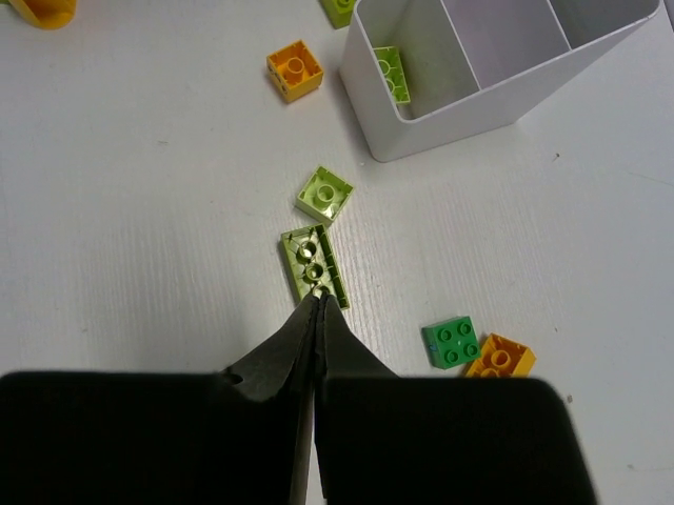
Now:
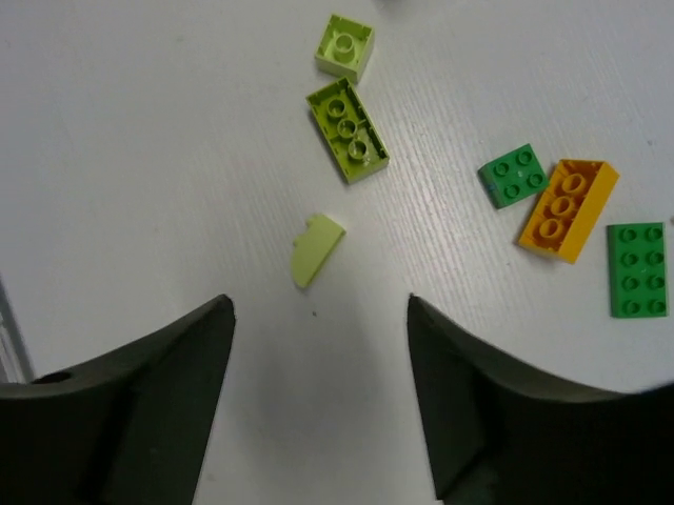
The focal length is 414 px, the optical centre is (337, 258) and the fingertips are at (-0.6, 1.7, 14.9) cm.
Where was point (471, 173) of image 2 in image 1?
[415, 329]
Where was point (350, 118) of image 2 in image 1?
[319, 262]
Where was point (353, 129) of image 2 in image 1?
[320, 274]
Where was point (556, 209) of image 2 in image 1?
[484, 376]
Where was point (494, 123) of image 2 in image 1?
[440, 289]
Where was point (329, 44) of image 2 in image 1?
[310, 189]
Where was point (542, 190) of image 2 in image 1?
[474, 359]
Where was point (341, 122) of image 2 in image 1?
[310, 264]
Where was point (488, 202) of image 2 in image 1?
[426, 359]
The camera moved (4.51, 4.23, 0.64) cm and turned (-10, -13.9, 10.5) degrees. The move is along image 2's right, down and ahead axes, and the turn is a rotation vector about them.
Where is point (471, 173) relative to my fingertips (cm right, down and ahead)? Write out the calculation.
Match in image 1: (415, 329)
Lens distortion: small
Without the rotation = (415, 329) rotated by (10, 13.9, -10.5) degrees = (530, 233)
Disparity in y = 233 - 173 = 60 px
Pixels from centre = 233 - 258 = -25 px
Depth = (focal length * move down - pixels from centre * move ahead) / disparity = (414 * 4.23 - (-25) * 0.64) / 60 = (1751.22 - (-16)) / 60 = 1767.22 / 60 = 29.5 cm
Right of the camera: about 9.6 cm
Down from the camera: about -6.2 cm
Offset = (right, down, depth) - fingertips = (9.6, -6.2, 29.5) - (-0.6, 1.7, 14.9) = (10.2, -7.9, 14.6) cm
Between the fingers? no
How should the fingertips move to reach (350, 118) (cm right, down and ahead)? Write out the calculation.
Match in image 1: (319, 262)
Lens distortion: small
Without the rotation = (319, 262) rotated by (10, 13.9, -10.5) degrees = (415, 182)
Disparity in x = 415 - 350 = 65 px
Pixels from centre = 415 - 337 = 78 px
Depth = (focal length * move right - pixels from centre * move ahead) / disparity = (414 * 4.51 - 78 * 0.64) / 65 = (1867.14 - 49.92) / 65 = 1817.22 / 65 = 28.0 cm
Right of the camera = (x - centre x) * depth / focal length = (350 - 337) * 28.0 / 414 = 0.9 cm
Down from the camera = (y - centre y) * depth / focal length = (118 - 258) * 28.0 / 414 = -9.5 cm
Offset = (right, down, depth) - fingertips = (0.9, -9.5, 28.0) - (-0.6, 1.7, 14.9) = (1.5, -11.2, 13.1) cm
Between the fingers? no
